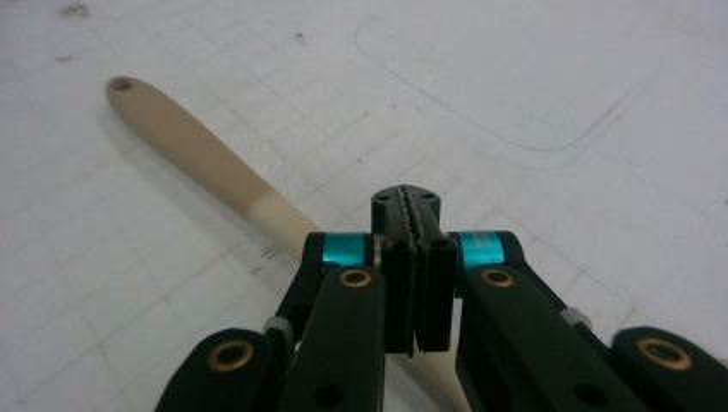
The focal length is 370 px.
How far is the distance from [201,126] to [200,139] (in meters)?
0.010

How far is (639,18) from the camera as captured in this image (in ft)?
0.761

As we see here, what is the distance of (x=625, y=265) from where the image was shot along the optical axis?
0.138 m

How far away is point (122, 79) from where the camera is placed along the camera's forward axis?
18.6 cm

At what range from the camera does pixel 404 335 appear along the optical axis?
76 millimetres

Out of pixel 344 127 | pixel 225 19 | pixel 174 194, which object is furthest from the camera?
pixel 225 19

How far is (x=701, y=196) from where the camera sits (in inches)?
6.12

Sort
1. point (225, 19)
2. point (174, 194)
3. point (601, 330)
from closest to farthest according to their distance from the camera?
point (601, 330)
point (174, 194)
point (225, 19)

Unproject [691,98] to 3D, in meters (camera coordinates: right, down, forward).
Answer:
(0.167, -0.055, 0.190)

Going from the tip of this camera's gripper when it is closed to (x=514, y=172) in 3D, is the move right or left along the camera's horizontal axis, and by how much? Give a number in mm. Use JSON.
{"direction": "right", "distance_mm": 57}

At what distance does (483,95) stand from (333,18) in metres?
0.111

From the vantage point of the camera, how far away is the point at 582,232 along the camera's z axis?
0.480 ft

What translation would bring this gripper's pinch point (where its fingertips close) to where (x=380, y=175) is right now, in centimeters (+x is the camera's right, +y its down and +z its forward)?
(-0.2, -1.9, 5.2)

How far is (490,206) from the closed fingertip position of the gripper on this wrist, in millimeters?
60

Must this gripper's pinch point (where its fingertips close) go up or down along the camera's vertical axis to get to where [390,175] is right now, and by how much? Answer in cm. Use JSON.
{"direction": "up", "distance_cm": 1.9}

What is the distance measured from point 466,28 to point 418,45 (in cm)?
3.6

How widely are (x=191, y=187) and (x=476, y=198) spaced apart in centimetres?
12.2

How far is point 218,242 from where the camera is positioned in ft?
0.481

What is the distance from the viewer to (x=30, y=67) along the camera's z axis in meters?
0.212

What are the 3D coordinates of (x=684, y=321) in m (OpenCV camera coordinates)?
(0.109, 0.040, 0.126)

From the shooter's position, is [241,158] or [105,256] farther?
[241,158]

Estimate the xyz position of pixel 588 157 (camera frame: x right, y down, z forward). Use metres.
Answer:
(0.102, -0.022, 0.169)

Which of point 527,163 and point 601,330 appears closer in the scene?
point 601,330

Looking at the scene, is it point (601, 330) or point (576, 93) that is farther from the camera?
point (576, 93)

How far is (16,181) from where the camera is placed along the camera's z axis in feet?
0.544

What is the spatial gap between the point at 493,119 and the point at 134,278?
17.0 cm

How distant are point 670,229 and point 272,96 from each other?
18.8cm
